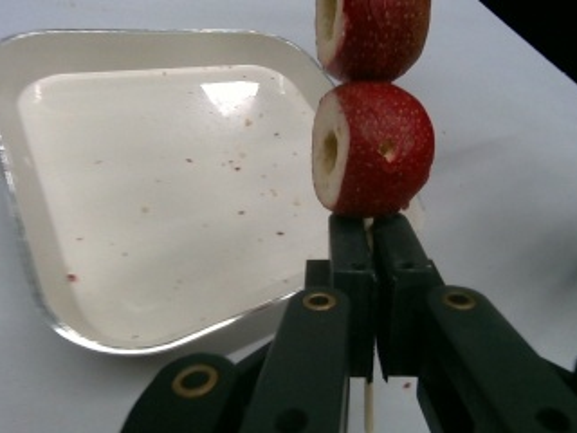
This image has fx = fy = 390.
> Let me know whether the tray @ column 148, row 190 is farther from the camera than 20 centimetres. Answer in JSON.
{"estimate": false}
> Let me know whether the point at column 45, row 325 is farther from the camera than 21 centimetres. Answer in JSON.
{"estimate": false}
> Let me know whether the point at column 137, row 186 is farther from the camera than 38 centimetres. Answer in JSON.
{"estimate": false}
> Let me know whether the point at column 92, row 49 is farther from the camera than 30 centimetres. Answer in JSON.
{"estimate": false}
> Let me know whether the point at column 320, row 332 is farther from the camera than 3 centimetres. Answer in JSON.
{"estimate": true}
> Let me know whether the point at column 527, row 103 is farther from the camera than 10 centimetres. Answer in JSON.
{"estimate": true}
